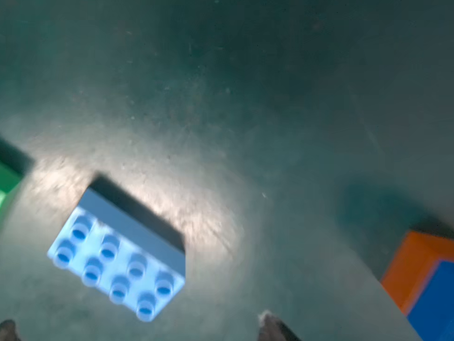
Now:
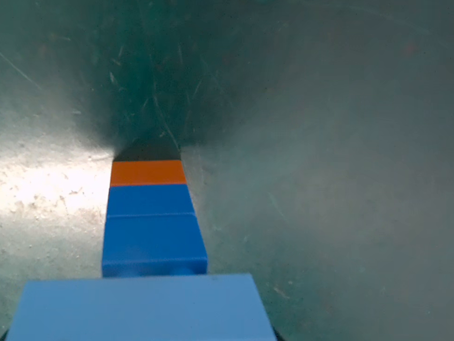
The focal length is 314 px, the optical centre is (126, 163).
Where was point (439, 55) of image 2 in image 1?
out of view
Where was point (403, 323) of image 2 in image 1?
out of view
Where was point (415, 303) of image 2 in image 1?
out of view
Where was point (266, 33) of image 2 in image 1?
out of view
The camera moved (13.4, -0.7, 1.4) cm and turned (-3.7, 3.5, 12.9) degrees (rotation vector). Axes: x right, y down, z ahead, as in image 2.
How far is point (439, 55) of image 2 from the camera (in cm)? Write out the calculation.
In image 1: out of view, so can't triangulate
Depth by eye ≈ 13.0 cm
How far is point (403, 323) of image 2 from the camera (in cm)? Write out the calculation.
In image 1: out of view, so can't triangulate
Depth by eye ≈ 19.3 cm
